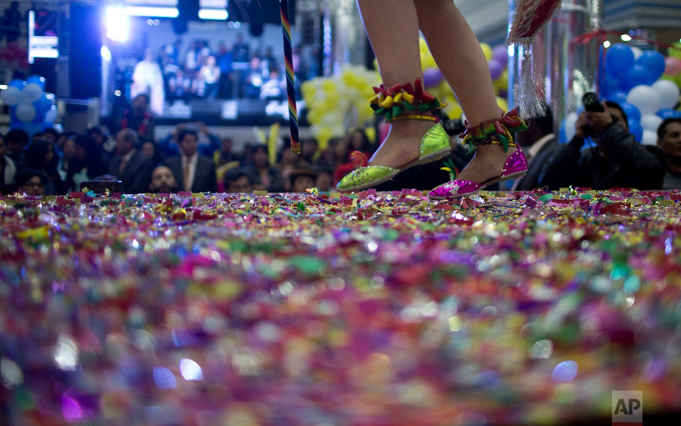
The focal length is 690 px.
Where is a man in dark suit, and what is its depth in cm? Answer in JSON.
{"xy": [536, 149], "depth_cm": 429.7}
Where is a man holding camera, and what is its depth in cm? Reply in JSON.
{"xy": [604, 156], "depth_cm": 390.5}
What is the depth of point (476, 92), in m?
2.503
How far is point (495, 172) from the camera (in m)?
2.488
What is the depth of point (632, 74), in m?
5.762
